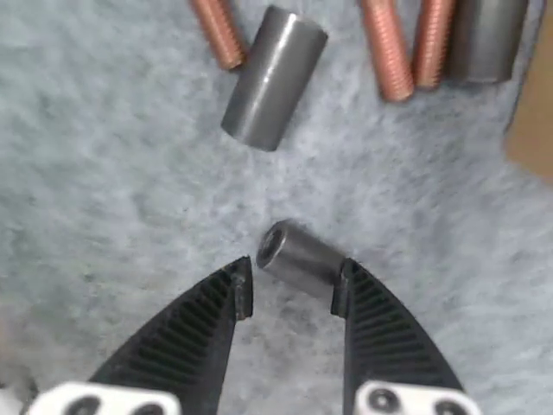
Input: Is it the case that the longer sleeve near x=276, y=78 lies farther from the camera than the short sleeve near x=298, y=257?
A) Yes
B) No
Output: B
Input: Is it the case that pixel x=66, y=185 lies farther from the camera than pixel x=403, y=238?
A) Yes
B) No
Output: B
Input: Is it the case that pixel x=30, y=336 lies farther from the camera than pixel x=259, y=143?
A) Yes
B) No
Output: A
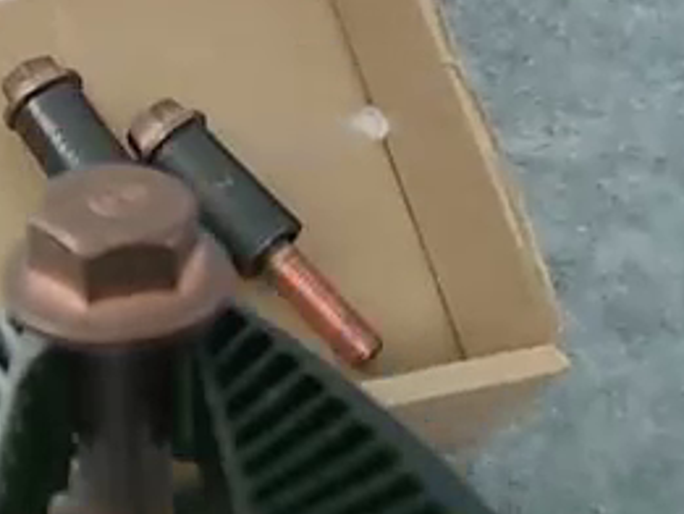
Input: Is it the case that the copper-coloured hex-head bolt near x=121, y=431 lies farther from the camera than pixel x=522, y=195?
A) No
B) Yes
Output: A
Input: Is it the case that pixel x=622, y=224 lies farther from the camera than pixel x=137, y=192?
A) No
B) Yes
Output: B
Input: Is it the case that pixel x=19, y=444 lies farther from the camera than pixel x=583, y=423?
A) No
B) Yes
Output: A
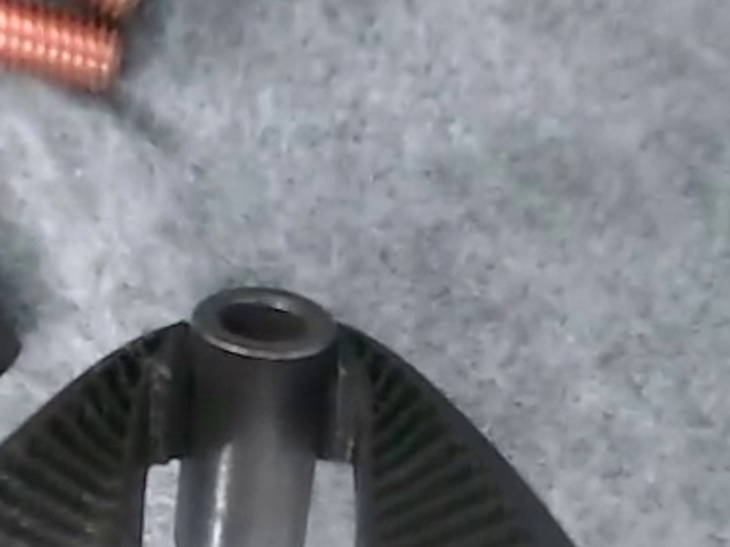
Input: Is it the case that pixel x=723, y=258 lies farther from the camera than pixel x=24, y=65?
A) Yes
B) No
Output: A
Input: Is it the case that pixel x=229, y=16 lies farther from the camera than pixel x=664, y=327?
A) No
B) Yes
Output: A
